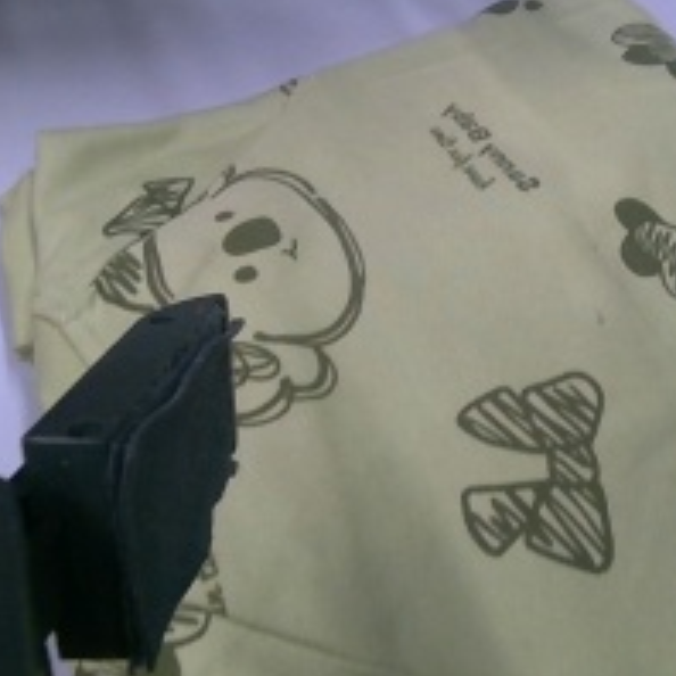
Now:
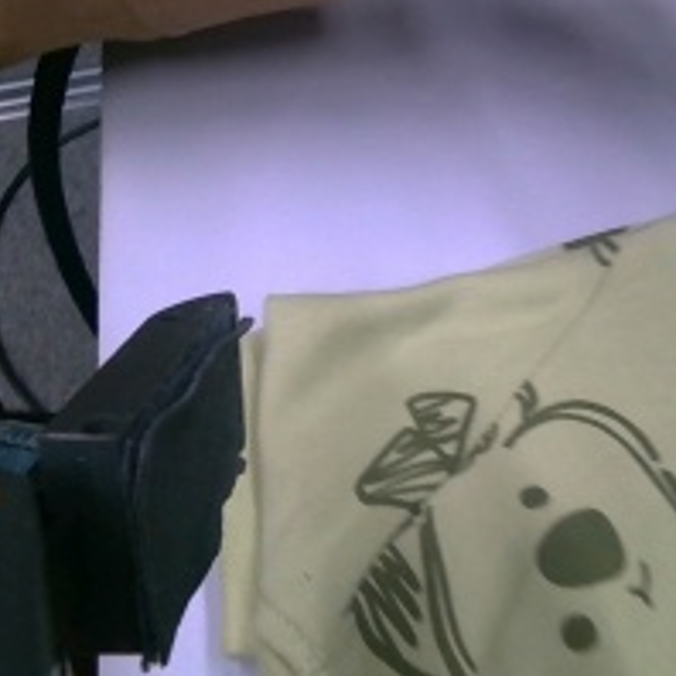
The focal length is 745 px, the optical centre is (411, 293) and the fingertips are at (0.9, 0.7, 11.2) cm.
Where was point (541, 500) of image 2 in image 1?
[230, 215]
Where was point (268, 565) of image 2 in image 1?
[42, 275]
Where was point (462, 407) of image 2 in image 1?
[183, 184]
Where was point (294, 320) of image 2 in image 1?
[57, 145]
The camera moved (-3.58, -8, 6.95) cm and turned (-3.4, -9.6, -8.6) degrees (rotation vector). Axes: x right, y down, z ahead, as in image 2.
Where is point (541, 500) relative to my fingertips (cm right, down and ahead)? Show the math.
Same point in image 1: (230, 215)
Lens distortion: small
With the camera's turn undone = (230, 215) rotated by (3.4, 9.6, 8.6) degrees = (373, 156)
Parallax in y = 156 − 500 = -344 px
Pixels from centre = 156 − 293 = -137 px
Depth = (focal length × move down − pixels from centre × move ahead) / parallax = (745 × (-8) − (-137) × 6.95) / (-344) = (-5960 − (-952.15)) / (-344) = -5007.85 / (-344) = 14.6 cm
Right of the camera = (x − centre x) × depth / focal length = (541 − 411) × 14.6 / 745 = 2.5 cm
Down from the camera = (y − centre y) × depth / focal length = (500 − 293) × 14.6 / 745 = 4.1 cm
From the fingertips = (right, down, depth) − fingertips = (2.5, 4.1, 14.6) − (0.9, 0.7, 11.2) = (1.6, 3.4, 3.4) cm
Between the fingers? no
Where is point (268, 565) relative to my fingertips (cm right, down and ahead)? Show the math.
Same point in image 1: (42, 275)
Lens distortion: small
With the camera's turn undone = (42, 275) rotated by (3.4, 9.6, 8.6) degrees = (194, 190)
Parallax in y = 190 − 565 = -375 px
Pixels from centre = 190 − 293 = -103 px
Depth = (focal length × move down − pixels from centre × move ahead) / parallax = (745 × (-8) − (-103) × 6.95) / (-375) = (-5960 − (-715.85)) / (-375) = -5244.15 / (-375) = 14.0 cm
Right of the camera = (x − centre x) × depth / focal length = (268 − 411) × 14.0 / 745 = -2.7 cm
Down from the camera = (y − centre y) × depth / focal length = (565 − 293) × 14.0 / 745 = 5.1 cm
From the fingertips = (right, down, depth) − fingertips = (-2.7, 5.1, 14.0) − (0.9, 0.7, 11.2) = (-3.6, 4.4, 2.8) cm
Between the fingers? no
